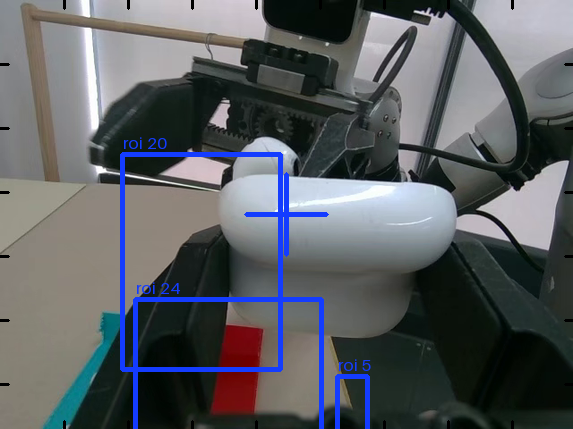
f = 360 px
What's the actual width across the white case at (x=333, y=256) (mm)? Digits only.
45

